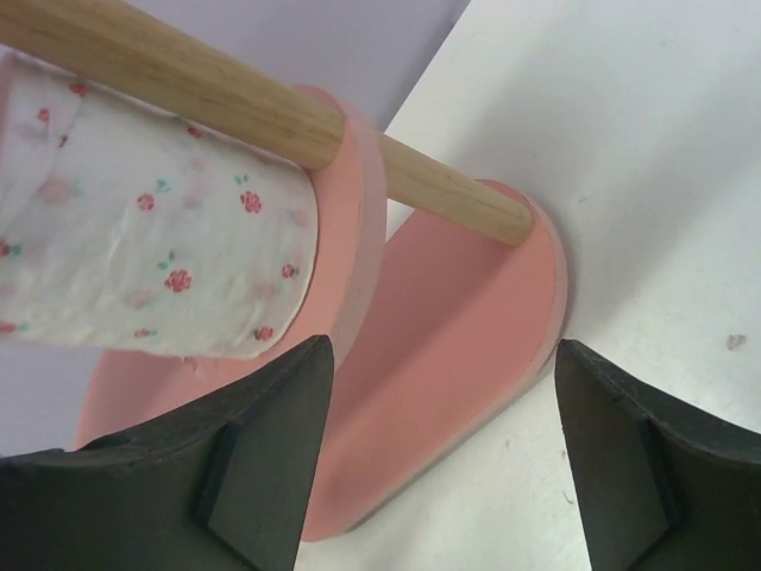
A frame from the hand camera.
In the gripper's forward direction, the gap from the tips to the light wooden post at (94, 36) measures 0.087 m.
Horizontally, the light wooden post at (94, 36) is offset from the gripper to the left.
